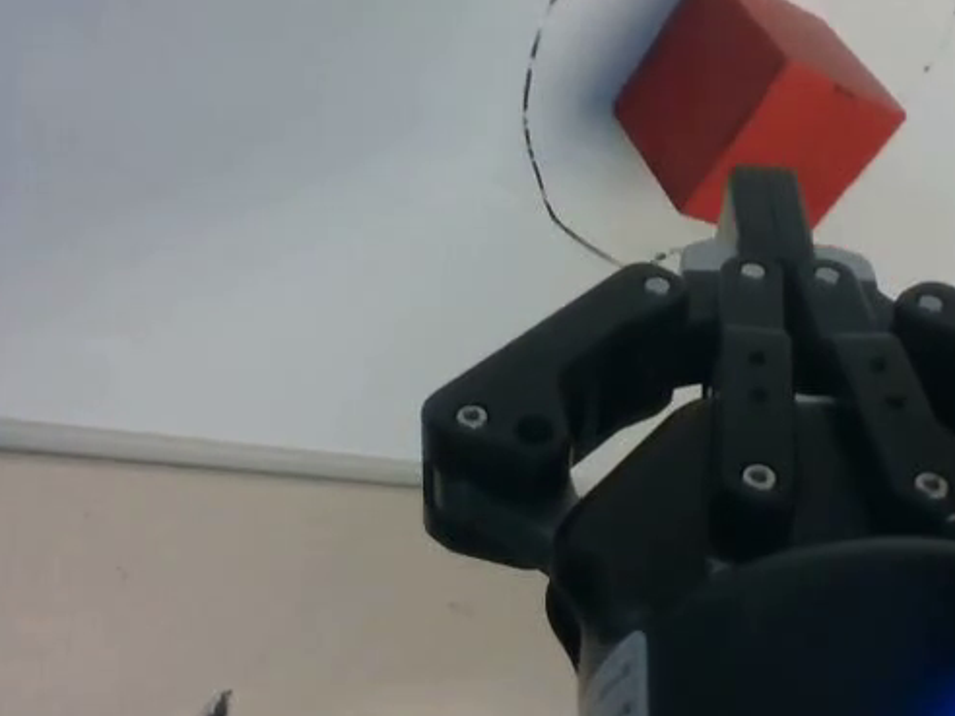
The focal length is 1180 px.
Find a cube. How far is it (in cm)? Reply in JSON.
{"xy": [742, 82], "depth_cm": 29.9}
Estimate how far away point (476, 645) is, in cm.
57.5
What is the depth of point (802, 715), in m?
0.108
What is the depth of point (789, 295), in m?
0.187
